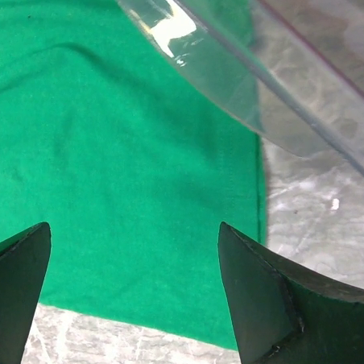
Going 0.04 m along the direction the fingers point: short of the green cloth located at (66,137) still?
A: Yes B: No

A: Yes

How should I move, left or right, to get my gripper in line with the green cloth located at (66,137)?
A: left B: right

A: left

